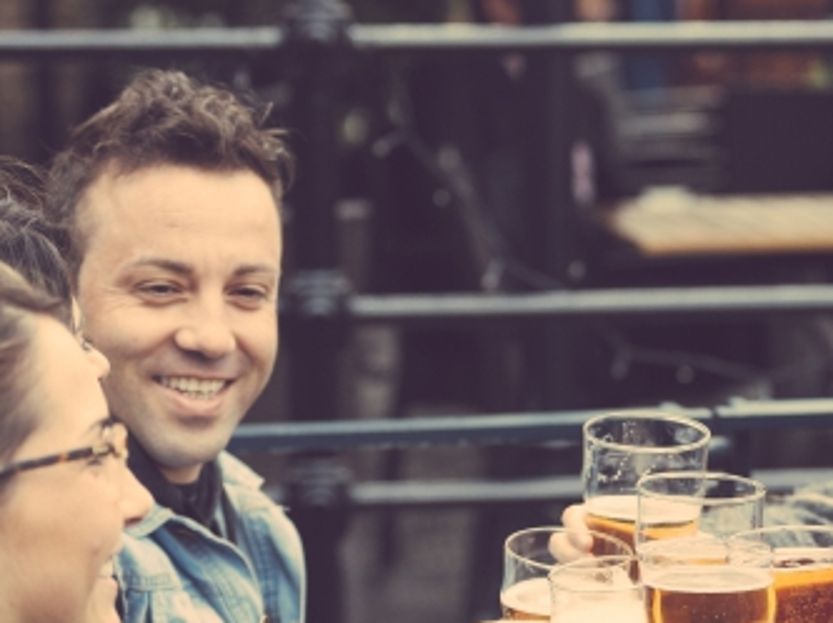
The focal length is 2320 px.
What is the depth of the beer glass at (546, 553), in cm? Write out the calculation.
Edge pixels: (503, 569), (630, 569)
Physical span: about 11.5 cm
Apparent span = 630 - 503 = 127 px
Depth = focal length * physical span / apparent span = 2320 * 11.5 / 127 = 210.1 cm
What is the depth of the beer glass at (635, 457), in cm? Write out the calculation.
Edge pixels: (628, 411), (628, 547)
Physical span: about 12.8 cm
Apparent span = 547 - 411 = 136 px
Depth = focal length * physical span / apparent span = 2320 * 12.8 / 136 = 218.4 cm
